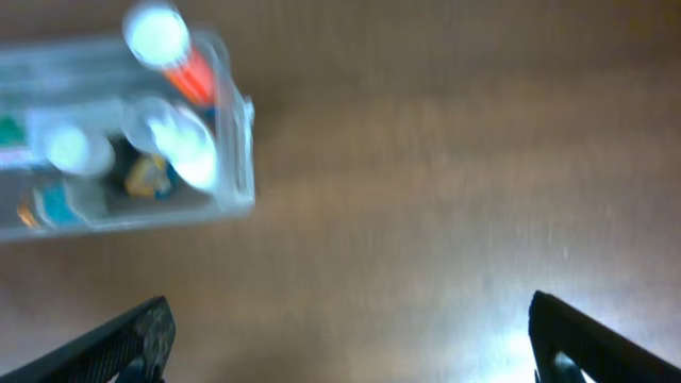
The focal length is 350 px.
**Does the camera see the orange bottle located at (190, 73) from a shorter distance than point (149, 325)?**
no

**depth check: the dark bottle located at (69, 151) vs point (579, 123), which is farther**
point (579, 123)

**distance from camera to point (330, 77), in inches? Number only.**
13.4

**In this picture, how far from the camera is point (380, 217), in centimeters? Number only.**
31.8

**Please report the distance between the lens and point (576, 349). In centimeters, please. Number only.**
7.2

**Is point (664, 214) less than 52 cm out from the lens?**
yes

